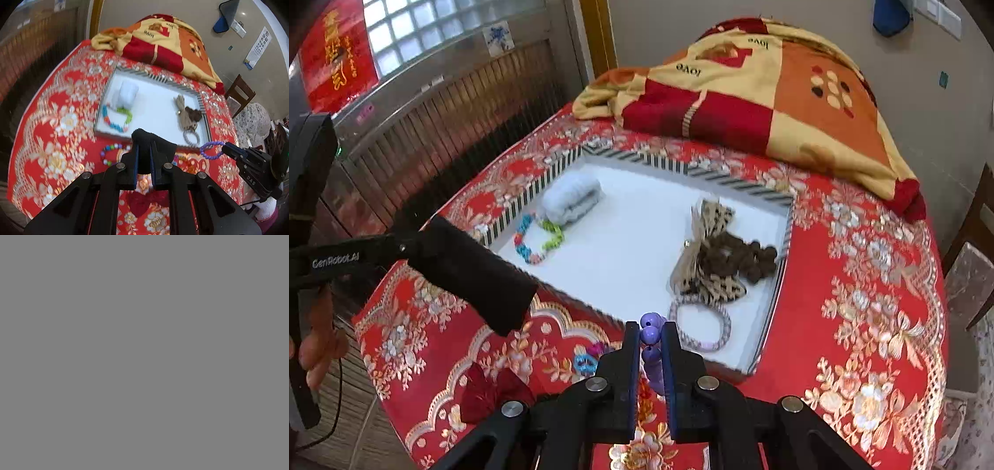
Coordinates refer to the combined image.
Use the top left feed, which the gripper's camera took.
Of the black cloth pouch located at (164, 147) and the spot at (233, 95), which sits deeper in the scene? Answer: The spot at (233, 95)
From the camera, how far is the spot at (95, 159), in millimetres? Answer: 211 millimetres
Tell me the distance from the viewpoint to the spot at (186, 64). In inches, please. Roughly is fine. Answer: 18 inches
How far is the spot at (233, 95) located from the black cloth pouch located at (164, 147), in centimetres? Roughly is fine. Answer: 114 centimetres
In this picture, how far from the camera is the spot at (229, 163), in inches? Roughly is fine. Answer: 13 inches
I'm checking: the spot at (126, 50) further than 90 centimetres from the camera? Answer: Nope
